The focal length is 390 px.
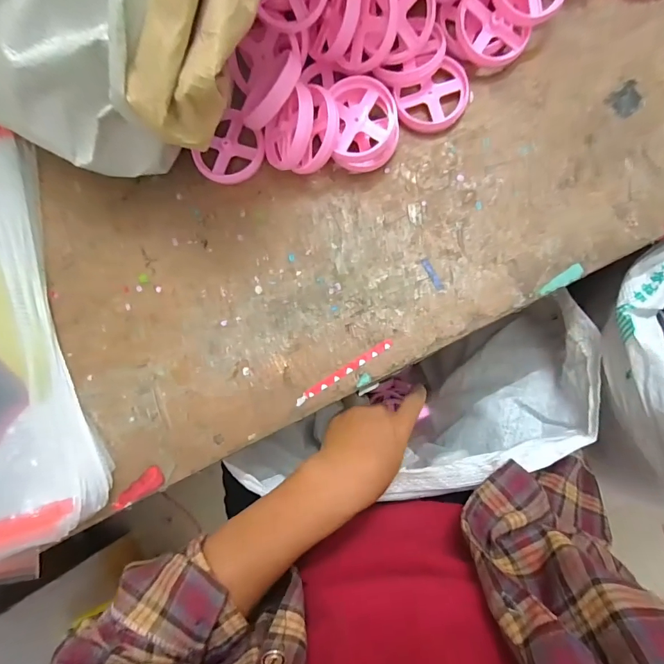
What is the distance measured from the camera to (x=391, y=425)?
0.329 metres

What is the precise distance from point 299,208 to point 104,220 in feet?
0.584

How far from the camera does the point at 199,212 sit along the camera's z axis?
372 mm

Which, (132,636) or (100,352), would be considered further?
(100,352)

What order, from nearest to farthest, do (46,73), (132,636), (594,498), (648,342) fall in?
(132,636) → (46,73) → (648,342) → (594,498)

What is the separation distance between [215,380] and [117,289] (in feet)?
0.401

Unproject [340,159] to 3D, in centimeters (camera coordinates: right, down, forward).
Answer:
(0.8, -14.1, 34.2)

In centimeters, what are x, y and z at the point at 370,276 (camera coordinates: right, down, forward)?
(3.4, -4.6, 34.5)

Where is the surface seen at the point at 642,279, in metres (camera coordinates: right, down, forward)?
(0.295, -0.048, 0.367)

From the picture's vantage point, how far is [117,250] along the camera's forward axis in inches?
14.58

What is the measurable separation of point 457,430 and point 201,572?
0.347 metres

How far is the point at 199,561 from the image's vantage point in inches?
10.39

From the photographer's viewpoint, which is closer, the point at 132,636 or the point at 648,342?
the point at 132,636

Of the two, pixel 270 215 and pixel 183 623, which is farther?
pixel 270 215

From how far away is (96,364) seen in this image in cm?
35.2

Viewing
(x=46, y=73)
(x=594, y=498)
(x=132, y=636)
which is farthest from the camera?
(x=594, y=498)

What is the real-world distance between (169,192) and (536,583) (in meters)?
0.437

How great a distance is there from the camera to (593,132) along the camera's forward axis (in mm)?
350

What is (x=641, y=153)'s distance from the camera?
341 mm

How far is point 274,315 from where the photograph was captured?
347 millimetres

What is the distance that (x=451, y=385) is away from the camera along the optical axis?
0.515 meters

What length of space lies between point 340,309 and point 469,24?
0.268 meters

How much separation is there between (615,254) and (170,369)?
0.391 m
